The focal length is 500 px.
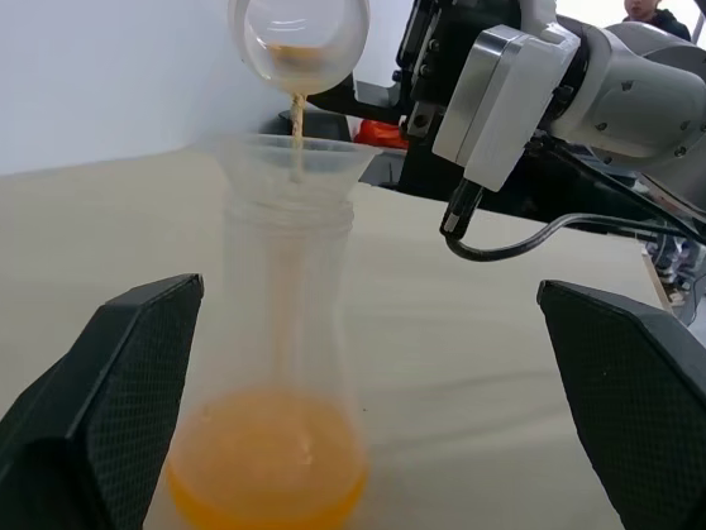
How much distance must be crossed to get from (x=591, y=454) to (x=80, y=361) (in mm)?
79

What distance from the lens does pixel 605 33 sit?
0.194 metres

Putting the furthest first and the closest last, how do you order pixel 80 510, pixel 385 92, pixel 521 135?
pixel 385 92, pixel 521 135, pixel 80 510

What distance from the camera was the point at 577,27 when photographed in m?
0.197

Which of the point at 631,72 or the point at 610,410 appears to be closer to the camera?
the point at 610,410

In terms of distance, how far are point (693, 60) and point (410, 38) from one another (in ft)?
0.390

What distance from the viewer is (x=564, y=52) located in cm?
16.1

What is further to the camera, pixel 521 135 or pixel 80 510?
pixel 521 135

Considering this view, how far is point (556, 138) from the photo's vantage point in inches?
8.57

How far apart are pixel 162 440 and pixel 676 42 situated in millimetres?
248

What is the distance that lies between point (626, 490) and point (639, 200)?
26.3cm

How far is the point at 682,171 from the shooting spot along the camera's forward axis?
233 millimetres

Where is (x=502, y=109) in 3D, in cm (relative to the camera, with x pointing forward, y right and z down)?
(15.9, 4.7, -4.9)

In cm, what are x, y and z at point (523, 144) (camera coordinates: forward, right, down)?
(16.8, 5.7, -4.0)

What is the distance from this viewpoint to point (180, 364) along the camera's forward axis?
0.283ft

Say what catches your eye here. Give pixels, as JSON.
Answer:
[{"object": "orange liquid", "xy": [268, 490]}, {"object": "funnel", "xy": [295, 161]}, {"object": "bottle", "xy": [276, 376]}]

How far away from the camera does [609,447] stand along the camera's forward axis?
0.076 m

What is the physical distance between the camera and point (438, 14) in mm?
183
